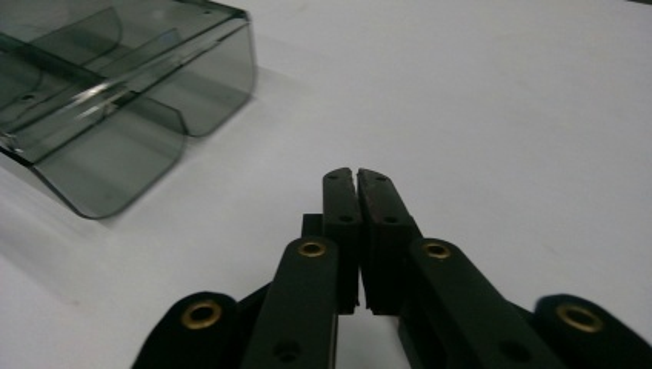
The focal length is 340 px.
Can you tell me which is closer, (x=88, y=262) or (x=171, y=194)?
(x=88, y=262)

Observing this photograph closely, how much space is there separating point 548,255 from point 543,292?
0.018 m

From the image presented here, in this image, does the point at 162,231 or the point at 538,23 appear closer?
the point at 162,231

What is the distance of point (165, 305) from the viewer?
12.4 centimetres

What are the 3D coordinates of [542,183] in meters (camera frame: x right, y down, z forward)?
(0.109, 0.000, 0.167)

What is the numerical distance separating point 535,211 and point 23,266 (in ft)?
0.726

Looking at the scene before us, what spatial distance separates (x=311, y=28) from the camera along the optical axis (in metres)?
0.264

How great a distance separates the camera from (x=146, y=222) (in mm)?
146

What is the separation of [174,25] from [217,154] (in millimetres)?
79

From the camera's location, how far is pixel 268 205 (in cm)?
15.4

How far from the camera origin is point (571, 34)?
0.888 feet

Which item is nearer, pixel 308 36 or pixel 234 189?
pixel 234 189

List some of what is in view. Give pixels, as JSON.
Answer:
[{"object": "box", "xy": [116, 99]}]

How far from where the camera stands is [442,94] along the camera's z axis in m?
0.212

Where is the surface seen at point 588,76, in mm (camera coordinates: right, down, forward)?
(184, -76, 232)

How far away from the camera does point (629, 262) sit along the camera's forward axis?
0.140m

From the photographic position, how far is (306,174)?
0.166 meters

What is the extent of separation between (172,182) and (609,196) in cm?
21.3
